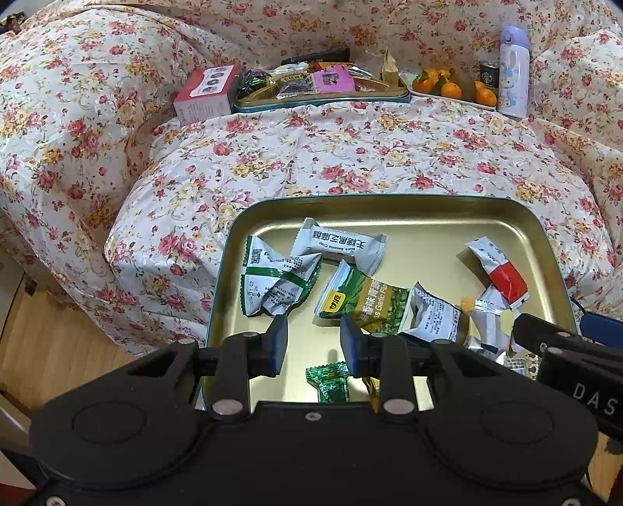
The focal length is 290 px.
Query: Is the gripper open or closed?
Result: It's open.
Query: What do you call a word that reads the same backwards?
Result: A palindrome
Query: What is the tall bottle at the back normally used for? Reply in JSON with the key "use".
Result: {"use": "holding drinks"}
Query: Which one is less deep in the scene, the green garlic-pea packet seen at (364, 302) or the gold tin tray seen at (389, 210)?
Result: The green garlic-pea packet
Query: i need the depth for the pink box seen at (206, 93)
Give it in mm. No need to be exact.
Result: 403 millimeters
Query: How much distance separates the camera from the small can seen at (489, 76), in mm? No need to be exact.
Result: 431 millimeters
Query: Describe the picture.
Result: A black robot gripper reaches over a gold-coloured tray of wrapped snacks, with more snacks and some orange fruit behind it on floral fabric.
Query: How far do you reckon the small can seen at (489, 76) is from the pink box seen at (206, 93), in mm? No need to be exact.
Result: 545 millimeters
